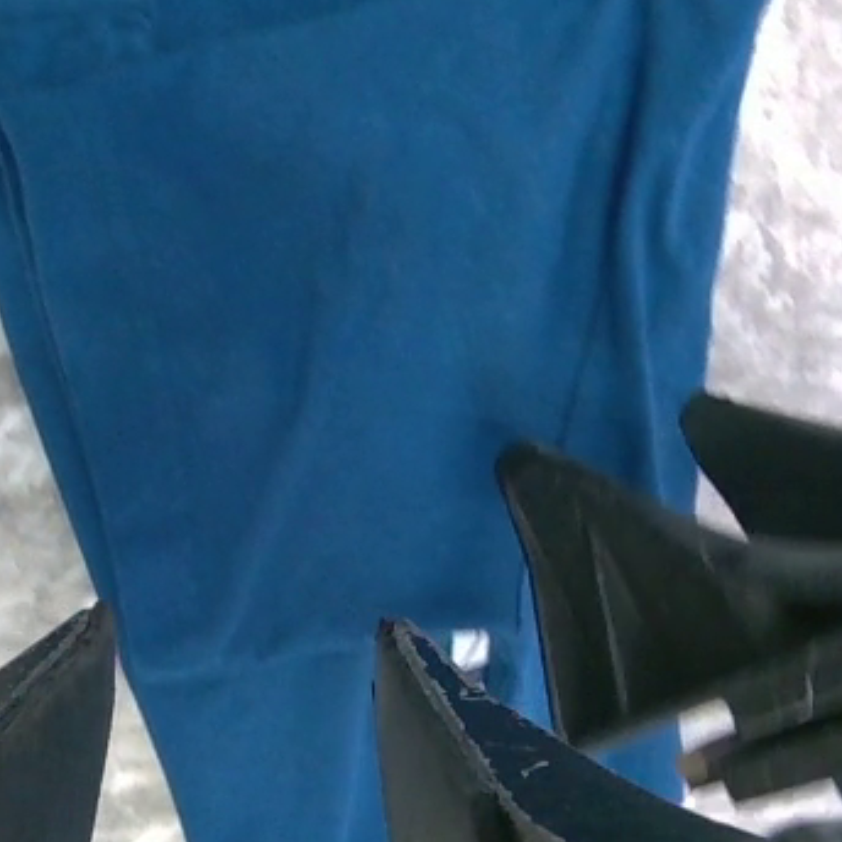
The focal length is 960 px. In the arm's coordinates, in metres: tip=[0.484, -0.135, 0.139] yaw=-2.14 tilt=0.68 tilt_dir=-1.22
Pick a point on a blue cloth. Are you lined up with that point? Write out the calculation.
Blue cloth: pixel (346, 209)
Going straight down, the gripper lands at: (65, 448)
Offset right in the picture: about 0.078 m
Offset up in the picture: about 0.057 m
Picture right, in the arm's axes = (cos(yaw), sin(yaw)) = (cos(-2.14), sin(-2.14)) = (-0.539, -0.842)
Picture up, in the arm's axes = (-sin(yaw), cos(yaw)) = (0.842, -0.539)
Move = offset right * picture right + offset up * picture up = 0.078 * (-0.539, -0.842) + 0.057 * (0.842, -0.539) = (0.006, -0.096) m
New position = tip + move = (0.484, -0.135) + (0.006, -0.096) = (0.490, -0.231) m
Length of the move = sqrt(0.006^2 + (-0.096)^2) = 0.096 m
Lined up (within 0.02 m)? 0.096 >= 0.02, so no
